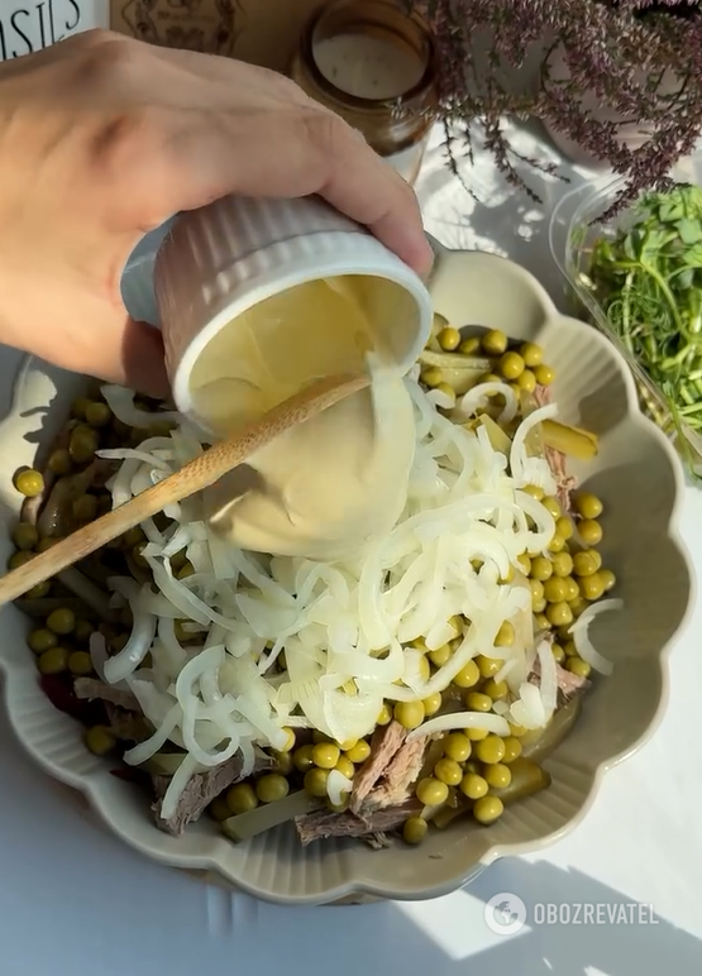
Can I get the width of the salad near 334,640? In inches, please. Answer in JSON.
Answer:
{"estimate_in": 8.1}
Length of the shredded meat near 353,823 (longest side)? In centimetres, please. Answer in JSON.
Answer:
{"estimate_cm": 4.2}
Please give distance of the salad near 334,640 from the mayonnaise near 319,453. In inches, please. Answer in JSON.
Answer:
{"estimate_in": 3.3}
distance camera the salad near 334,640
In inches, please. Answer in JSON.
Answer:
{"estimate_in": 19.8}
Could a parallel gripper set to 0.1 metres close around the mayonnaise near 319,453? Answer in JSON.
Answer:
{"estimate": true}
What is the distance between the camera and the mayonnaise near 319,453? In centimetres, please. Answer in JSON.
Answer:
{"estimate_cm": 44.9}
